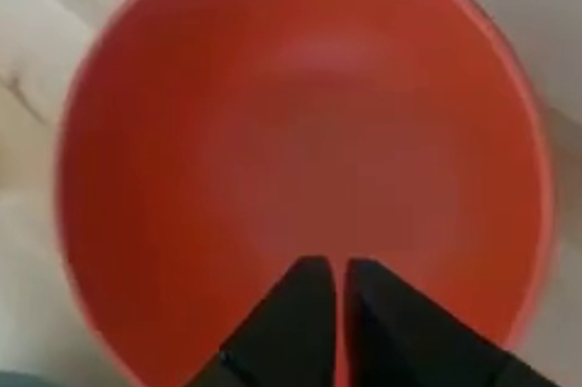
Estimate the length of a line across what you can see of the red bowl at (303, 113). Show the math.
Actual size ≈ 14.5 cm
Opposite edges: (57, 190), (538, 111)
Apparent size = √((538 - 57)² + (190 - 111)²) = 487 px
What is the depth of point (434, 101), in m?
0.255
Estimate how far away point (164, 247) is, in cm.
27.0
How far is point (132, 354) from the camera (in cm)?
24.5
